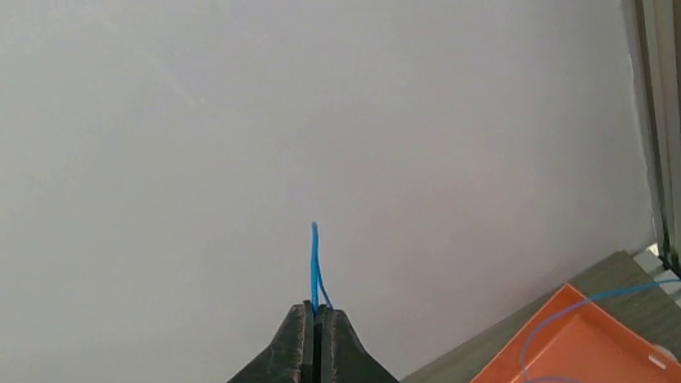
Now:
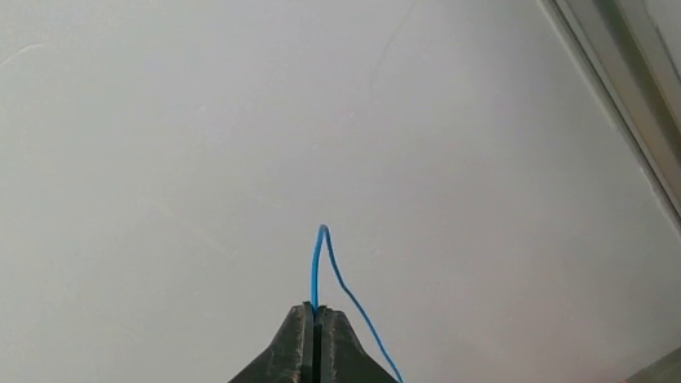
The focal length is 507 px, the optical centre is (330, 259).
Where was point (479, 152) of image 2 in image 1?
[490, 10]
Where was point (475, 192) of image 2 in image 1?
[476, 60]
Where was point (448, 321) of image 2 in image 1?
[419, 211]
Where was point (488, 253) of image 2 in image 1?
[473, 135]
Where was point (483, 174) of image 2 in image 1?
[488, 39]
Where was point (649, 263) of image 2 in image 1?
[608, 165]
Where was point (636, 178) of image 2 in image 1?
[622, 68]
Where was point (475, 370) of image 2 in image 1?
[432, 268]
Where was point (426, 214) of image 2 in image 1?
[423, 79]
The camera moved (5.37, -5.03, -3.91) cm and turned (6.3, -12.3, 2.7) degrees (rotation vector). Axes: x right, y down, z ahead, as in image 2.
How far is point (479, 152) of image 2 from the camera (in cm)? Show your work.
Same point in image 1: (490, 10)
Lens distortion: small
Corrected for the turn = (490, 10) rotated by (-6.3, 12.3, -2.7) degrees = (597, 47)
Shift in x = 597 - 479 = 118 px
Pixels from centre = 597 - 330 = 267 px
Depth = (focal length * move right - pixels from centre * move ahead) / shift = (507 * 5.37 - 267 * (-3.91)) / 118 = (2722.59 - (-1043.97)) / 118 = 3766.56 / 118 = 31.9 cm
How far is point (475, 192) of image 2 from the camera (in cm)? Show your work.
Same point in image 1: (476, 60)
Lens distortion: small
Corrected for the turn = (476, 60) rotated by (-6.3, 12.3, -2.7) degrees = (586, 98)
Shift in x = 586 - 475 = 111 px
Pixels from centre = 586 - 330 = 256 px
Depth = (focal length * move right - pixels from centre * move ahead) / shift = (507 * 5.37 - 256 * (-3.91)) / 111 = (2722.59 - (-1000.96)) / 111 = 3723.55 / 111 = 33.5 cm
